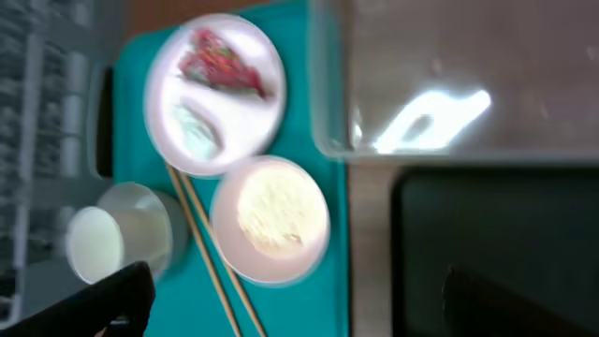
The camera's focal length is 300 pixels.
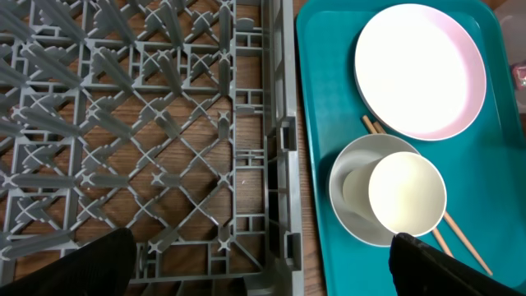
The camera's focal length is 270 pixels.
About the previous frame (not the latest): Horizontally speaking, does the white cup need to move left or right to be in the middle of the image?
right
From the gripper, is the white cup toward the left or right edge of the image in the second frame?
right
